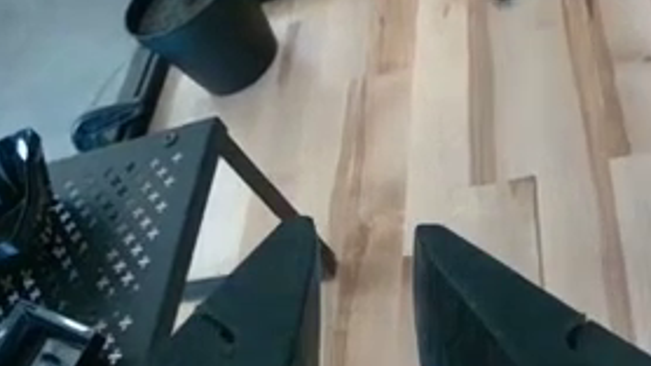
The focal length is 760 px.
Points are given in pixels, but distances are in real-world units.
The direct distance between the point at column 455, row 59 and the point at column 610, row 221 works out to 18.7 centimeters.
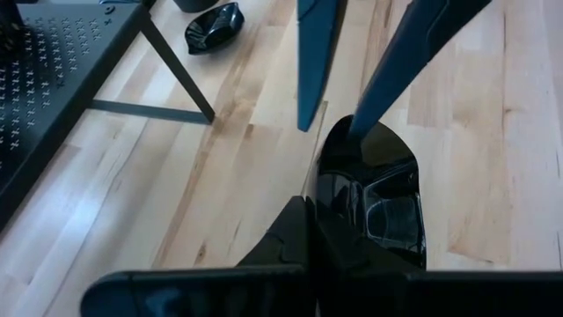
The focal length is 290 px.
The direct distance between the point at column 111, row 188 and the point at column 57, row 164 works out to 10.5 centimeters.
